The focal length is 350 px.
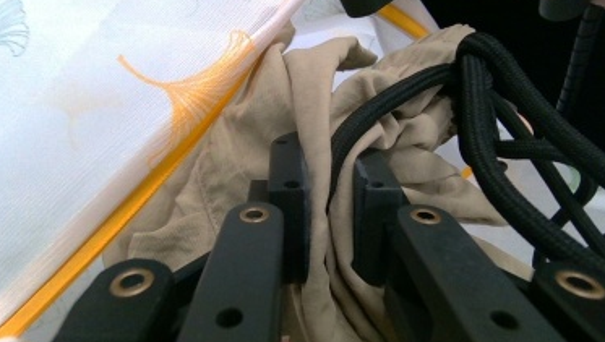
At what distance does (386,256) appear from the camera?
81mm

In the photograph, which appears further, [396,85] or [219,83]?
[219,83]

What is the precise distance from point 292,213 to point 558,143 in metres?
0.075

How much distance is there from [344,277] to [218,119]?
0.244 ft

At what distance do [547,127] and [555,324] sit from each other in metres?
0.061

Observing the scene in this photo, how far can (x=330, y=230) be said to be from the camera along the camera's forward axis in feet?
0.302

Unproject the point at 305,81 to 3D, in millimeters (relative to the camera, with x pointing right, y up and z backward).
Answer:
(1, 26, -101)

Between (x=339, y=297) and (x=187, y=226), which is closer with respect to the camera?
(x=339, y=297)

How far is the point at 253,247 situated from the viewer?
6.3 cm

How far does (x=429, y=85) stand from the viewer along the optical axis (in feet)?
0.341

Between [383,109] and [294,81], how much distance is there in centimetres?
2.7

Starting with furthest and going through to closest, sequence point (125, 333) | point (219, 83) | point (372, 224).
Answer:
point (219, 83), point (372, 224), point (125, 333)

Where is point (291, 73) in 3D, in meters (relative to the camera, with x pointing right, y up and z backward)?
(-0.003, 0.029, -0.105)

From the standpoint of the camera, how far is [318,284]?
0.279 ft

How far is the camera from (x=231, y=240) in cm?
6.5

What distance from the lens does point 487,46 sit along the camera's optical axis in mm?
101

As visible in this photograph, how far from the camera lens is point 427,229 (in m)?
0.069

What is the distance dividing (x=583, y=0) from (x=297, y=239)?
201mm

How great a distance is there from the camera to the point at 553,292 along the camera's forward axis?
5.5 cm

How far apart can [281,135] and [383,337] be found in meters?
0.061

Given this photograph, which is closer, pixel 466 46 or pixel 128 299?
pixel 128 299

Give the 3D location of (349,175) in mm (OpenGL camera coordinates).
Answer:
(12, -1, -94)

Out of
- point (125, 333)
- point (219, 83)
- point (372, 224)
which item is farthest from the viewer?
point (219, 83)
